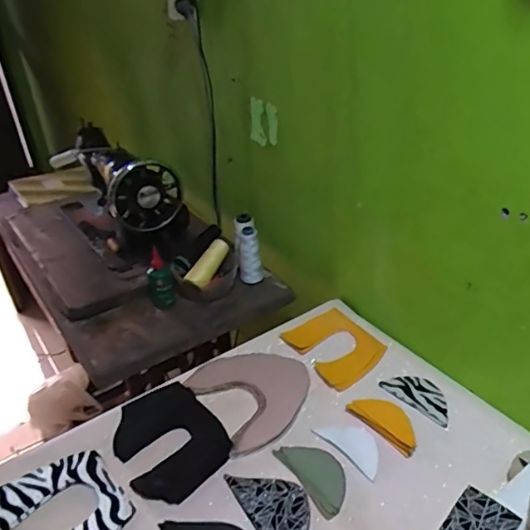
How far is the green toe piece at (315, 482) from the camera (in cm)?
65.0
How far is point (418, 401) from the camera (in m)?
0.756
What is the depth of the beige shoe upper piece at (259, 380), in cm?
76.5
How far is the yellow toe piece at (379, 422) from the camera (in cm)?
71.2
